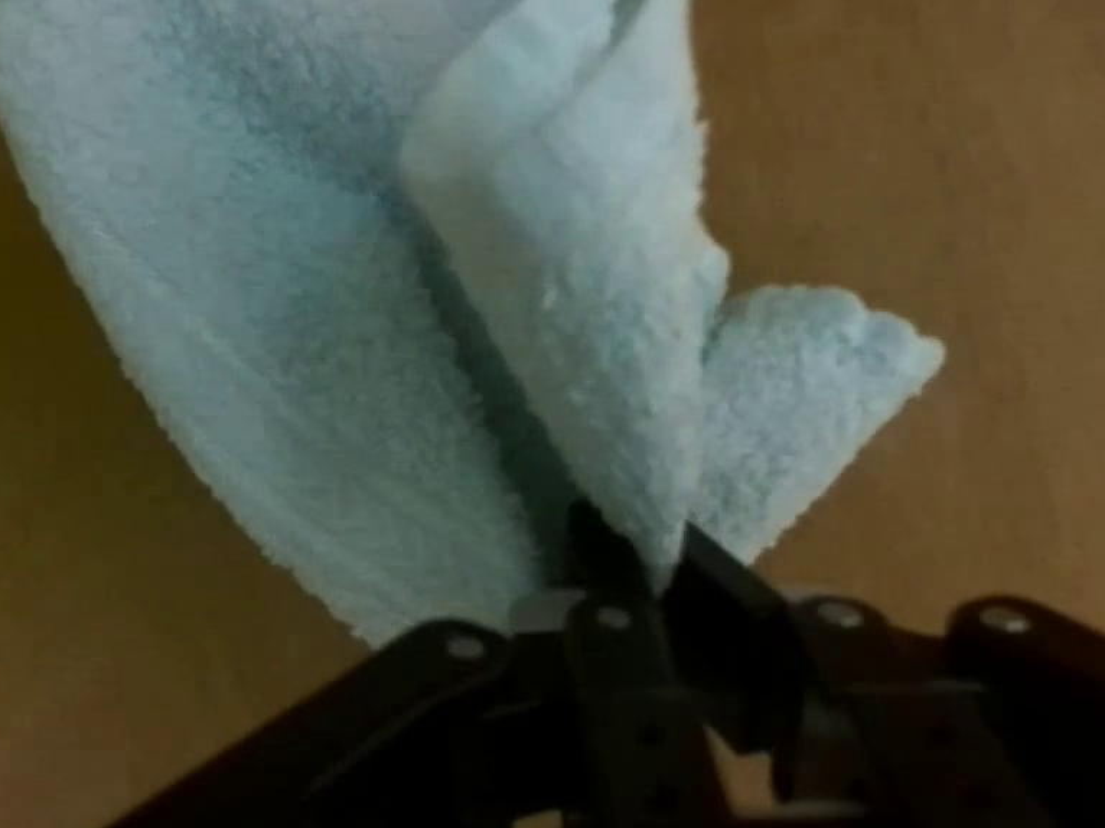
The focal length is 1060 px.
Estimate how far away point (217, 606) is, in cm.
21.8
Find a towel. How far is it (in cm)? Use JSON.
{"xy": [342, 95], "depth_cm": 16.8}
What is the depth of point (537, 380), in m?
0.151
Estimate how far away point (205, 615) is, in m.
0.219
